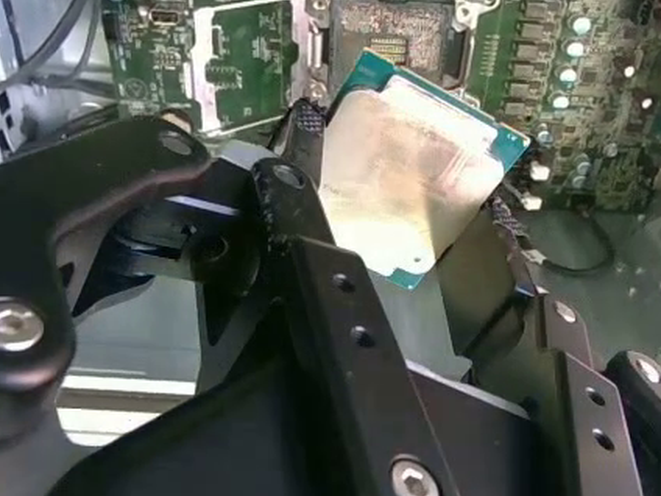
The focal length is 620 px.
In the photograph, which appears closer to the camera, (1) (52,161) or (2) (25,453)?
(2) (25,453)

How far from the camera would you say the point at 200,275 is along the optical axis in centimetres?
10.7

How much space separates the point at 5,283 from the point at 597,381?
83 millimetres

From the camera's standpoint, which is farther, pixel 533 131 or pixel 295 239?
pixel 533 131

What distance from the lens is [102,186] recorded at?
0.086 metres

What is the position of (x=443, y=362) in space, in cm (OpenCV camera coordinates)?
(4.9, 4.9, 26.8)

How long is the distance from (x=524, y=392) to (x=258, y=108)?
261 mm

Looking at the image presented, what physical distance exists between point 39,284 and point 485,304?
89 millimetres

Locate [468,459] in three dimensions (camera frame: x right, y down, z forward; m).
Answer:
(0.017, 0.026, 0.078)

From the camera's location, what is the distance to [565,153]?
33.8cm

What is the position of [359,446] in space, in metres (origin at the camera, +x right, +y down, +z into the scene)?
(0.003, 0.020, 0.063)

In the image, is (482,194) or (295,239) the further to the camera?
(482,194)

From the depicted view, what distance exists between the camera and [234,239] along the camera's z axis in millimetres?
107

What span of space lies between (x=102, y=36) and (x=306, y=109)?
23.4 cm

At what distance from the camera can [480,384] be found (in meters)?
0.117

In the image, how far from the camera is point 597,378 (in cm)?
9.7

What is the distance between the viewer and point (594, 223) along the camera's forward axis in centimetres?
35.1

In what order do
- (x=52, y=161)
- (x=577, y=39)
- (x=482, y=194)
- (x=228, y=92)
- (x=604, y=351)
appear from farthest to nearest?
1. (x=228, y=92)
2. (x=577, y=39)
3. (x=604, y=351)
4. (x=482, y=194)
5. (x=52, y=161)

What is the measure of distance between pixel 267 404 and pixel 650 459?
0.068 m

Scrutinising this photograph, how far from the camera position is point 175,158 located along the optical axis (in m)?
0.100

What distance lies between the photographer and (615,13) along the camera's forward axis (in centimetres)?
28.9

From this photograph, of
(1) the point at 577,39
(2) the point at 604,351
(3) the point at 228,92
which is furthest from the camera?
(3) the point at 228,92
